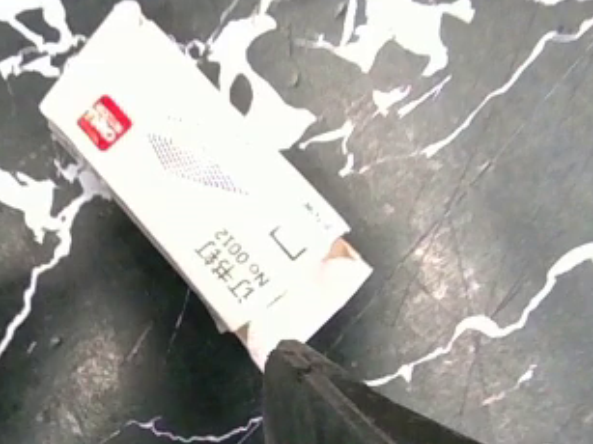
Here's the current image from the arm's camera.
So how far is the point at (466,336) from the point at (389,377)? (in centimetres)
The actual distance between the point at (466,336) and the point at (389,377) is close to 1.7 centimeters.
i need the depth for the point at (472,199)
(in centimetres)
The z-distance from the camera to the point at (472,199) is 17.8 centimeters.
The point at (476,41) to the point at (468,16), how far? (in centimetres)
A straight line from the point at (476,41) to the point at (468,16) would be 0.5 centimeters long.
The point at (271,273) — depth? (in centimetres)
The estimated depth of the point at (271,273) from the camera is 15.7 centimeters.
